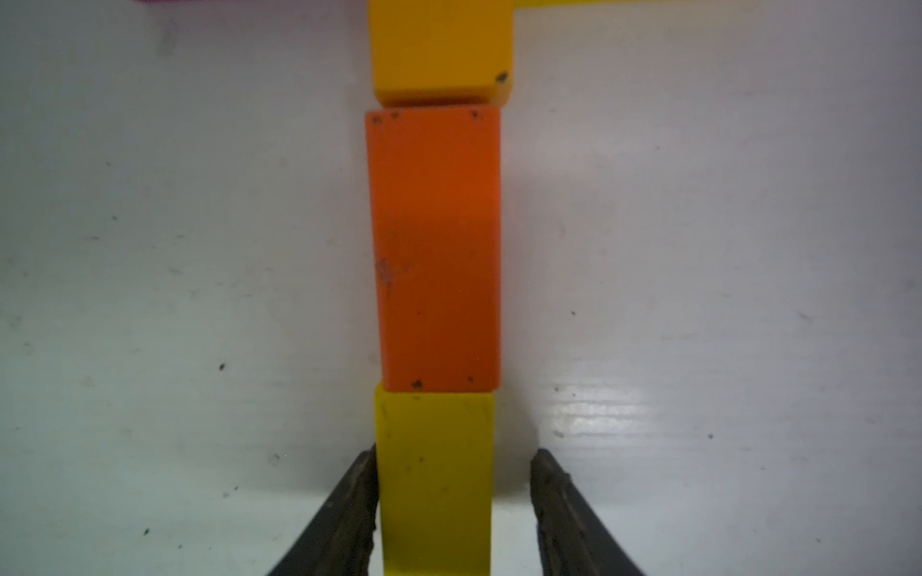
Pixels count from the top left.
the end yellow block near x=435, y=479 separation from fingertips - 1.2 cm.
